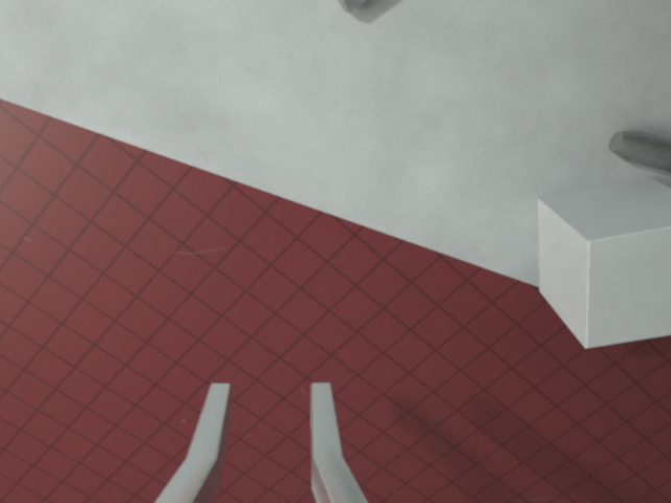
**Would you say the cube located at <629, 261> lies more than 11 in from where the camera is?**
no

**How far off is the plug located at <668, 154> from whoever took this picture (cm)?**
20.8 cm from the camera.

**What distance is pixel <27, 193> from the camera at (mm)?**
I'd say 215 mm.

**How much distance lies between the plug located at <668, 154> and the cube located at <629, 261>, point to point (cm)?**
5.0 cm

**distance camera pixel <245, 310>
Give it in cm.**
About 24.3 cm.

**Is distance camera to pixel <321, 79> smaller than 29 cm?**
yes

